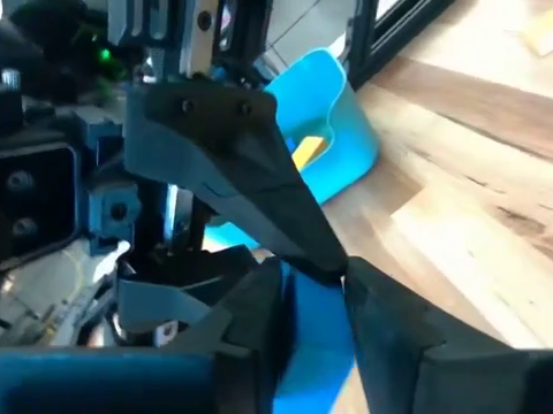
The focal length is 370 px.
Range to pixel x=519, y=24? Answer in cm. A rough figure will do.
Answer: 32
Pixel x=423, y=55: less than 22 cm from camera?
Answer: no
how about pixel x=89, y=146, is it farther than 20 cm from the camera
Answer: no
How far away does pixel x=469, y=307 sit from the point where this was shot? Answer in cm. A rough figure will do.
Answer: 20
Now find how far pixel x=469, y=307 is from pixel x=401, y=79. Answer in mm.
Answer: 267
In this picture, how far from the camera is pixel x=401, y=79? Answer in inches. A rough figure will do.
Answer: 15
